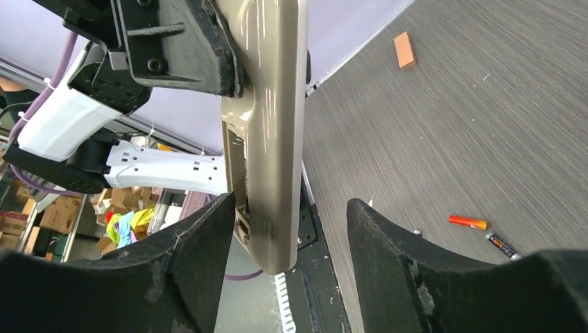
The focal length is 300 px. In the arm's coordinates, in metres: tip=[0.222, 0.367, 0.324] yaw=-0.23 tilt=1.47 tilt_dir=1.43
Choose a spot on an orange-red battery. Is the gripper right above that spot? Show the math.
Orange-red battery: at (458, 220)
Spot straight below the gripper: (289, 201)
Error right in the image ≈ 0.014 m
Error up in the image ≈ 0.076 m (measured in the arm's xy plane; from this camera angle, the point appears below the landing spot)
Image right, in the arm's axes = (cos(yaw), sin(yaw)) = (cos(-0.23), sin(-0.23)) = (0.974, -0.228)
Image up, in the arm's axes = (-sin(yaw), cos(yaw)) = (0.228, 0.974)
Move = error right · image right + error up · image up = 0.014 · (0.974, -0.228) + 0.076 · (0.228, 0.974) = (0.031, 0.071) m
Target = tip + move = (0.222, 0.367) + (0.031, 0.071) = (0.253, 0.438) m
Distance to move = √(0.031² + 0.071²) = 0.077 m
Lined up (within 0.02 m)? 0.077 ≥ 0.02, so no
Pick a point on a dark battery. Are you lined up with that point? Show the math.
Dark battery: at (507, 250)
Spot straight below the gripper: (289, 201)
Error right in the image ≈ 0.053 m
Error up in the image ≈ 0.032 m (measured in the arm's xy plane; from this camera angle, the point appears below the landing spot)
Image right, in the arm's axes = (cos(yaw), sin(yaw)) = (cos(-0.23), sin(-0.23)) = (0.974, -0.228)
Image up, in the arm's axes = (-sin(yaw), cos(yaw)) = (0.228, 0.974)
Move = error right · image right + error up · image up = 0.053 · (0.974, -0.228) + 0.032 · (0.228, 0.974) = (0.059, 0.019) m
Target = tip + move = (0.222, 0.367) + (0.059, 0.019) = (0.281, 0.386) m
Distance to move = √(0.059² + 0.019²) = 0.062 m
Lined up (within 0.02 m)? 0.062 ≥ 0.02, so no
